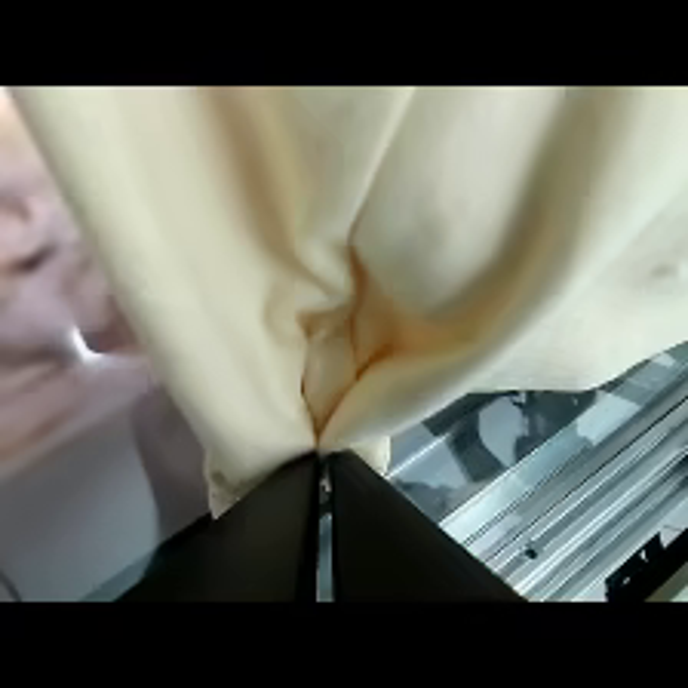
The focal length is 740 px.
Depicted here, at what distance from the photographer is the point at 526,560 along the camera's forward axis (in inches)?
15.70

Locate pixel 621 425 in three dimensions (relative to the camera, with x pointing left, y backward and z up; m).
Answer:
(-0.153, -0.375, -0.035)

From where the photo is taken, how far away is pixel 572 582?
421 mm

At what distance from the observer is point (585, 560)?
42.0cm

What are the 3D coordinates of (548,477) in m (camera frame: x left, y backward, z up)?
(-0.109, -0.354, -0.058)

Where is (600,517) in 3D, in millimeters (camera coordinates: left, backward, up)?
(-156, -411, -90)

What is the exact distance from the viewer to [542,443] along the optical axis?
322 millimetres

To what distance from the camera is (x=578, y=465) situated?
370mm

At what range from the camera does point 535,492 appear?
35.6 centimetres

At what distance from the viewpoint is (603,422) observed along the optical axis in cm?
35.2

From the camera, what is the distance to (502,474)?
31.4 centimetres

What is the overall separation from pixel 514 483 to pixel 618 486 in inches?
4.55

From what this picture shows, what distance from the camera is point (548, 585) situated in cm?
40.9
